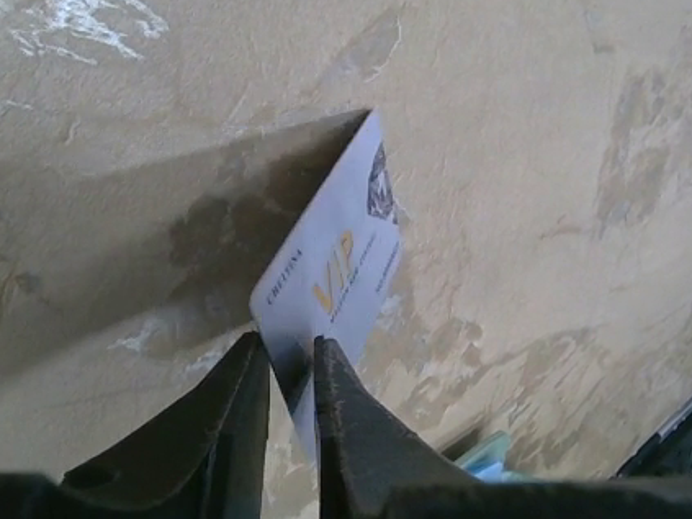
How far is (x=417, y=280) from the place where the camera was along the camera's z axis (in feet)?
0.751

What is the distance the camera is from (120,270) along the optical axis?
0.489 ft

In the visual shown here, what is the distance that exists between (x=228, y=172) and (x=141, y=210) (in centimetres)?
2.4

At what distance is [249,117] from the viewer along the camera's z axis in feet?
0.520

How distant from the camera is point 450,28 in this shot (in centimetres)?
19.6

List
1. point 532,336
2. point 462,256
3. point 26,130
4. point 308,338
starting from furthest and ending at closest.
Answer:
point 532,336, point 462,256, point 308,338, point 26,130

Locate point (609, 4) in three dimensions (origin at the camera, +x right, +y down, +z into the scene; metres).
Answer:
(0.104, -0.101, 0.251)

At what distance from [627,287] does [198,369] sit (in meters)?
0.272

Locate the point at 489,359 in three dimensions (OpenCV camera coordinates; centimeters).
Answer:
(6.3, 4.4, 28.3)

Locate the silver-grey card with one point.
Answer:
(336, 259)

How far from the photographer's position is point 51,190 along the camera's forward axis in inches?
5.19

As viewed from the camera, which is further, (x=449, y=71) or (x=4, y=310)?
(x=449, y=71)

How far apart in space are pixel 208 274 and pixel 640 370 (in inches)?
13.90

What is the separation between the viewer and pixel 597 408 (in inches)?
15.64

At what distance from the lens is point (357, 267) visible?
176mm

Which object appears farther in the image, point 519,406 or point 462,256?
point 519,406

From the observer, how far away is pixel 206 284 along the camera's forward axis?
16.8 centimetres

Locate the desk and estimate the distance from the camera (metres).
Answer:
(36, 171), 0.128 metres

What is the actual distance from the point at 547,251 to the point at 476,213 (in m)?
0.063
